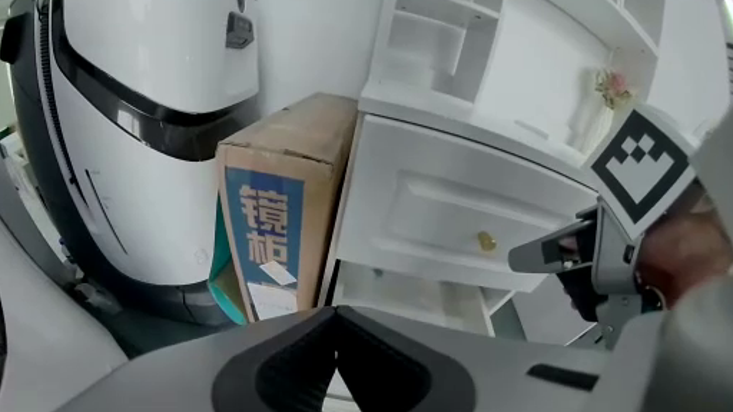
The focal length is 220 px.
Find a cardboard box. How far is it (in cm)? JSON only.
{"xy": [282, 168], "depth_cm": 24.8}
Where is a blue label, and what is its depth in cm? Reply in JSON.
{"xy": [267, 203], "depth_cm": 27.7}
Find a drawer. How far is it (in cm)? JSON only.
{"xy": [438, 206], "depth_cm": 25.3}
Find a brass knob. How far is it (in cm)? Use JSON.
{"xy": [486, 239], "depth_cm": 25.0}
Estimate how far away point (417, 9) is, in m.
0.492
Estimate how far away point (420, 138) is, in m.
0.211
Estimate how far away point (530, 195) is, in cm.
22.0
